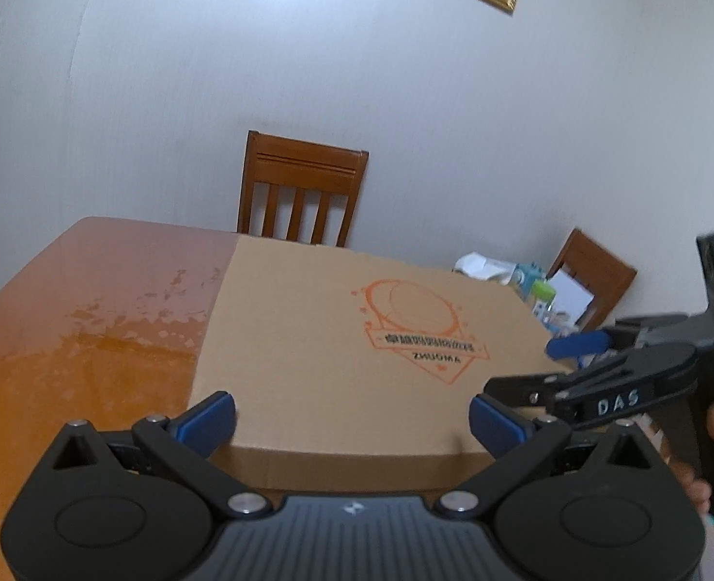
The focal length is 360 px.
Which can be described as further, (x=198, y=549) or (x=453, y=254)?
(x=453, y=254)

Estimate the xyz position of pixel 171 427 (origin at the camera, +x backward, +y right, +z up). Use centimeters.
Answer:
(-9.3, -5.6, -4.1)

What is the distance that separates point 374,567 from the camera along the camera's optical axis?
43mm

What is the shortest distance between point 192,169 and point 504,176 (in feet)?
3.63

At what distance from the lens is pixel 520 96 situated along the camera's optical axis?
3.542 ft

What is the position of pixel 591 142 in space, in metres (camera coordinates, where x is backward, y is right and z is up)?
(-1.177, 0.965, 0.625)

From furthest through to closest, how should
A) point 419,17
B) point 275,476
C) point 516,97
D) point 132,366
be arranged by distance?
point 516,97 > point 419,17 > point 132,366 > point 275,476

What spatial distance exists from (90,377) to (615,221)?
1.56m

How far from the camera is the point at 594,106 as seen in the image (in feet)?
3.62

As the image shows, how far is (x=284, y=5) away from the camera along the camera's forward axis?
0.84m

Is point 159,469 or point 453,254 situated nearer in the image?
point 159,469

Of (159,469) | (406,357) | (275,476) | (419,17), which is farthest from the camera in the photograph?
(419,17)

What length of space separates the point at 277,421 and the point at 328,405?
0.03 metres

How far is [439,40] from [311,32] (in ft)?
1.36

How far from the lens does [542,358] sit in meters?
0.26

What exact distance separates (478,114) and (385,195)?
1.481 feet

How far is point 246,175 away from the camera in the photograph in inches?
39.73

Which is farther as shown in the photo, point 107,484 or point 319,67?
point 319,67

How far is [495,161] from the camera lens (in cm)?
120.1

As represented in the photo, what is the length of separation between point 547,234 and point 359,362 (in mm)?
1450

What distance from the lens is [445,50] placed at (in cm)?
98.4

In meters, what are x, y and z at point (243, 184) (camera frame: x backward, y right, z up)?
(-1.024, -0.340, 0.322)

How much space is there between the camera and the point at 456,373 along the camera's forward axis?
21.7cm
